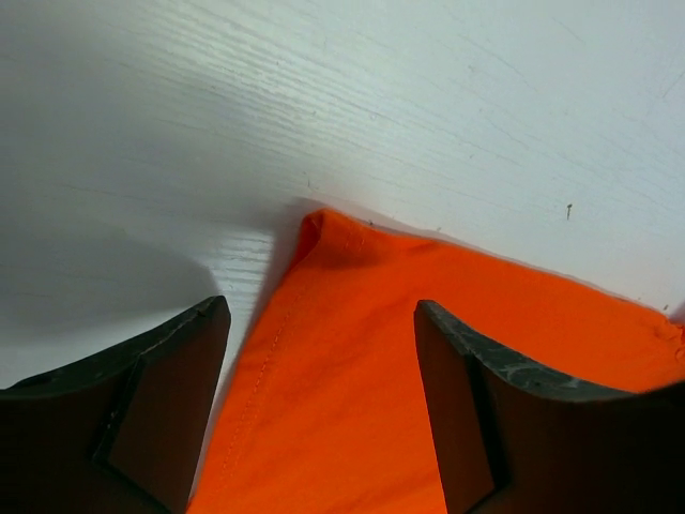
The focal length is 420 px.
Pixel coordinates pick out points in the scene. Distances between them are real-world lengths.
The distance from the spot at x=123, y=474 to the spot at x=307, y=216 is 4 in.
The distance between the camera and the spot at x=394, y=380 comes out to 9 in.
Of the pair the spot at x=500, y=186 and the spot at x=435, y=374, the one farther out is the spot at x=500, y=186.
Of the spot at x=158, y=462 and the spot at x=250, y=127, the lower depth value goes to the spot at x=158, y=462.
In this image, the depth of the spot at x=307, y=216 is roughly 6 in.
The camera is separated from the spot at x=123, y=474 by 3 in.
